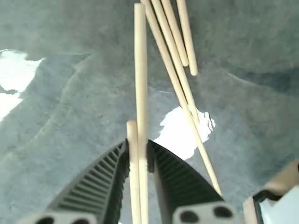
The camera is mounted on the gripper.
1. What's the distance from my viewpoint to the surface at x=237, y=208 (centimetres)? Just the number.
22.4
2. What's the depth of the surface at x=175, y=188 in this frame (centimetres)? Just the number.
9.0
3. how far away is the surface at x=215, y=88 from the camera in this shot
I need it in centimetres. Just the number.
17.8
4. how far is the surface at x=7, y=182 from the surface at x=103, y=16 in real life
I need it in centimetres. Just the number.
20.4
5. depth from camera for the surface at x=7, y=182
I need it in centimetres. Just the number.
23.0
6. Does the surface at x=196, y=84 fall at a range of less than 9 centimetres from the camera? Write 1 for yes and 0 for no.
0
